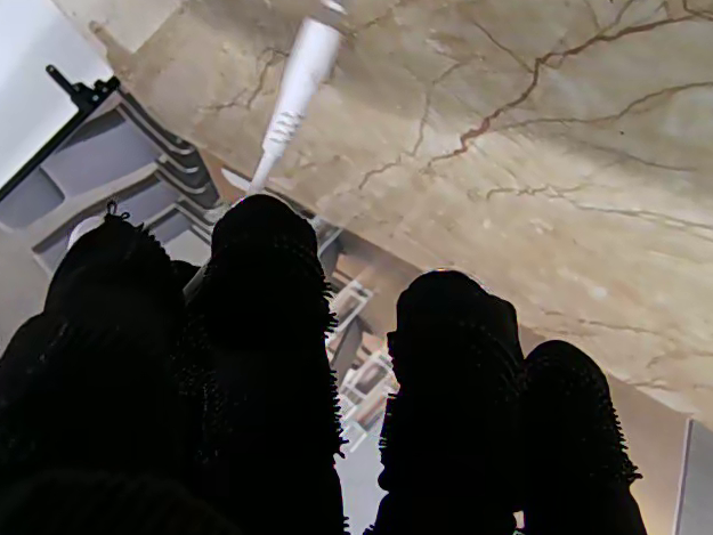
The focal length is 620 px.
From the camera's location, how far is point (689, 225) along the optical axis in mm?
270

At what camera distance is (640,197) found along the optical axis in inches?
10.94

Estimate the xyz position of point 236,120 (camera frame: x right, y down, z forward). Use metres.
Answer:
(-0.117, -0.142, 0.596)

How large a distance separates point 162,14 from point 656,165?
401 mm

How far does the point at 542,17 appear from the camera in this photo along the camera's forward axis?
0.23 m

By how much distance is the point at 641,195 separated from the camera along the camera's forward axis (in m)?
0.28

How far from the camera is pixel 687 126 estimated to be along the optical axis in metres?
0.23

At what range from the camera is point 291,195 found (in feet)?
2.27

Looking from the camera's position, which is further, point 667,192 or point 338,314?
point 338,314

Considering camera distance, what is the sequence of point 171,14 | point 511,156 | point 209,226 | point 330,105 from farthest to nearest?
point 209,226
point 171,14
point 330,105
point 511,156

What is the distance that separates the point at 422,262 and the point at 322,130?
0.16 meters

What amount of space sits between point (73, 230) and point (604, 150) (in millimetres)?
797

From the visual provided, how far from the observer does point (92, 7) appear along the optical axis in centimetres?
62.5

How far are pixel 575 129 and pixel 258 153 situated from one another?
0.41 metres

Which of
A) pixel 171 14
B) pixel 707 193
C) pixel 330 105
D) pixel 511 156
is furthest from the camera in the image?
pixel 171 14

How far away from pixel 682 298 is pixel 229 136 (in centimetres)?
47.1

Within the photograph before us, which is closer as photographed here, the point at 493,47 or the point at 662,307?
the point at 493,47

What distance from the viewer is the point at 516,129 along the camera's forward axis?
29.7 cm

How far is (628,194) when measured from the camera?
0.922 feet

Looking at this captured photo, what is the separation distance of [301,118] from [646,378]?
29.5 cm

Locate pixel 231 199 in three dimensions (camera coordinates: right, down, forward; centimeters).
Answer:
(-17.0, -9.2, 82.1)

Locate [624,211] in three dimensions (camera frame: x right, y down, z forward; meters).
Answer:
(0.118, -0.025, 0.293)

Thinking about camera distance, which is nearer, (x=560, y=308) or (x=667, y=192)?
(x=667, y=192)
